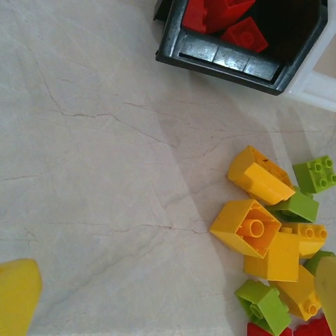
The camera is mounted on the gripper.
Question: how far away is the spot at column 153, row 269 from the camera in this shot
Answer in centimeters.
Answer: 21.3

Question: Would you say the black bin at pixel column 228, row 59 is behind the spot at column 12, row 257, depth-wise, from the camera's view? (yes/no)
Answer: Yes

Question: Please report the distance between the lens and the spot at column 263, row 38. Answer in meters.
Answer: 0.251

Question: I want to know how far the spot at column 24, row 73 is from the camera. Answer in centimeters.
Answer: 20.2

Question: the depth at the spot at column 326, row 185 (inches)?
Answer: 10.1

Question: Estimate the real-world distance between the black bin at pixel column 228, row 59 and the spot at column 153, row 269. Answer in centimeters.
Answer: 17.8

